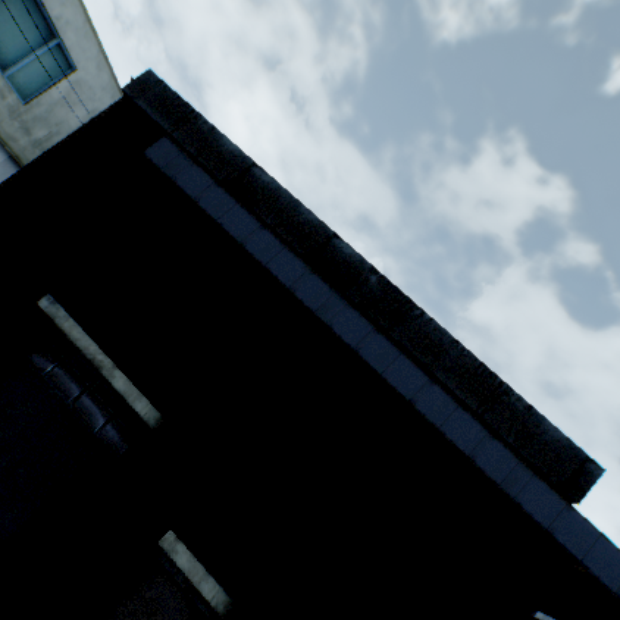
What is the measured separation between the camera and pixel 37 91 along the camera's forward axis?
59.1ft

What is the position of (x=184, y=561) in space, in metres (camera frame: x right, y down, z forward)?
(-1.64, 3.35, 5.89)

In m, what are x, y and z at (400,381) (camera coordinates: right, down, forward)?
(1.08, 0.87, 5.50)

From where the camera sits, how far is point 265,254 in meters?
6.07

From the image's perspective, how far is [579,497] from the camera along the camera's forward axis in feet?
20.7

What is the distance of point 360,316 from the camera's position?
5786 mm

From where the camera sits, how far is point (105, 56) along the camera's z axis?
18968mm

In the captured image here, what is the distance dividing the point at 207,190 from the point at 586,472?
6.50m

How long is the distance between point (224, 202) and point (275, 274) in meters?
1.24

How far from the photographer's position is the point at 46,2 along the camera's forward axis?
53.2 ft

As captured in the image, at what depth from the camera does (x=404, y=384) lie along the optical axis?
5482 millimetres

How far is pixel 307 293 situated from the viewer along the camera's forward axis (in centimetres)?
589

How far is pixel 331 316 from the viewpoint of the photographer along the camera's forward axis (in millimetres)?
5780

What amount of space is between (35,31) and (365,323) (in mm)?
17537

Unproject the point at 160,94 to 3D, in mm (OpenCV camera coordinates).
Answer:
(-2619, -3728, 8678)
